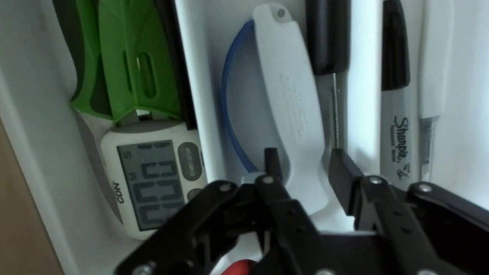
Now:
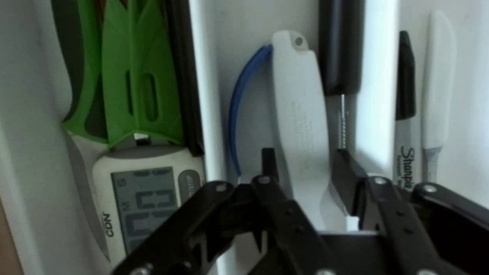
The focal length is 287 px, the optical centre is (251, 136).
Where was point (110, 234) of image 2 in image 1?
[121, 201]
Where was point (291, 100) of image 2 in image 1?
[281, 73]
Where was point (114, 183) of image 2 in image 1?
[120, 155]
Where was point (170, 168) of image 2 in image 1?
[170, 141]
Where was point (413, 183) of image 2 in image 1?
[407, 155]
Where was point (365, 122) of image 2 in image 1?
[354, 92]
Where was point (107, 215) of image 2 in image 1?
[117, 184]
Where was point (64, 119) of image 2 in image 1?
[72, 98]
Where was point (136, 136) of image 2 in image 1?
[138, 112]
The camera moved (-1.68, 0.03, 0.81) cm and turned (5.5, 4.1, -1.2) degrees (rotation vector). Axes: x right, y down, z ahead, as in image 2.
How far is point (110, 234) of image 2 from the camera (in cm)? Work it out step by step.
Same point in image 1: (121, 201)
Lens distortion: small
With the camera's turn undone = (121, 201) rotated by (-5.5, -4.1, 1.2) degrees = (90, 231)
Parallax in x = 90 − 110 = -20 px
Pixels from centre = 90 − 251 = -161 px
Depth = (focal length × move right − pixels from centre × move ahead) / parallax = (287 × (-1.68) − (-161) × 0.81) / (-20) = (-482.16 − (-130.41)) / (-20) = -351.75 / (-20) = 17.6 cm
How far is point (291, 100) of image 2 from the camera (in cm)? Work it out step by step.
Same point in image 1: (281, 73)
Lens distortion: small
With the camera's turn undone = (281, 73) rotated by (-5.5, -4.1, 1.2) degrees = (261, 102)
Parallax in x = 261 − 291 = -30 px
Pixels from centre = 261 − 251 = 10 px
Depth = (focal length × move right − pixels from centre × move ahead) / parallax = (287 × (-1.68) − 10 × 0.81) / (-30) = (-482.16 − 8.1) / (-30) = -490.26 / (-30) = 16.3 cm
